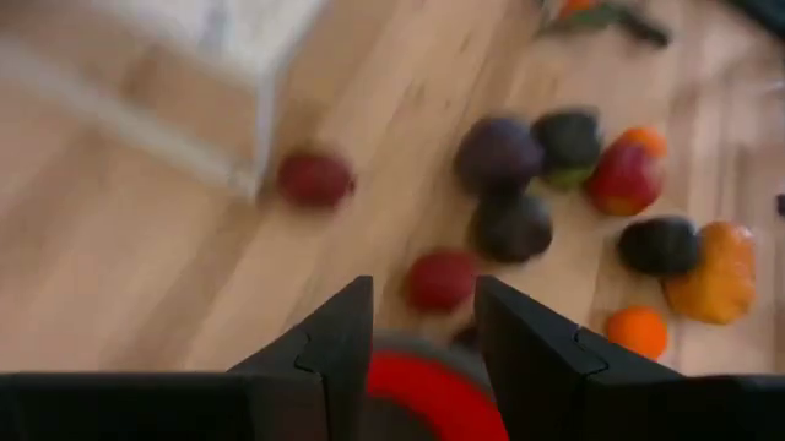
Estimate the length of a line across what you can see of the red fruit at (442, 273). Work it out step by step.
Physical size ≈ 4.0 cm
Endpoints: (442, 250), (442, 311)
Size in pixels = 311 - 250 = 61 px
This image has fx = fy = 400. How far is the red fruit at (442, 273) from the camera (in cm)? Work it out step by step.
Distance = focal length × physical size / size in pixels = 400 × 4.0 / 61 = 26.2 cm
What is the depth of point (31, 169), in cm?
22.7
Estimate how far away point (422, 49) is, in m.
0.343
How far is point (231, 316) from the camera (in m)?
0.235
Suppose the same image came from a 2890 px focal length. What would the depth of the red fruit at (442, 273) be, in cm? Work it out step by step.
Distance = focal length × physical size / size in pixels = 2890 × 4.0 / 61 = 189.5 cm
